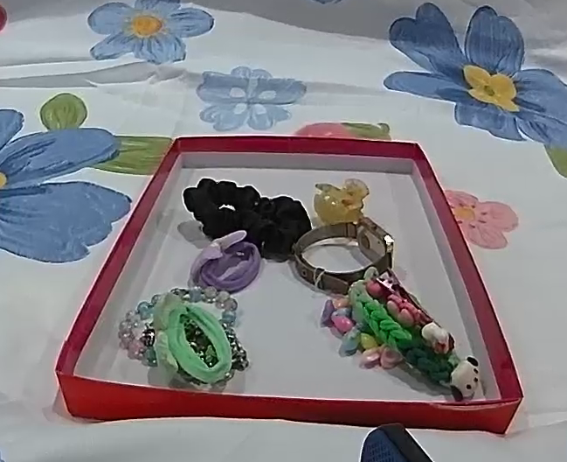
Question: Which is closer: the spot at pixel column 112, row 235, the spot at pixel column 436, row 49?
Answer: The spot at pixel column 112, row 235.

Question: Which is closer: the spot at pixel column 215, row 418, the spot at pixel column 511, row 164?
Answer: The spot at pixel column 215, row 418.

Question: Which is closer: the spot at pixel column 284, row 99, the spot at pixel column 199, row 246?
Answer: The spot at pixel column 199, row 246.

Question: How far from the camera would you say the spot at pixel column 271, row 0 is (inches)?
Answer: About 24.1 inches.

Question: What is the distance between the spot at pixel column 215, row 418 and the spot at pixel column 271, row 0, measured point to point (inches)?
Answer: About 21.4 inches.

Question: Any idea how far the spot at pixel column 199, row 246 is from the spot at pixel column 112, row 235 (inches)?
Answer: About 2.4 inches.

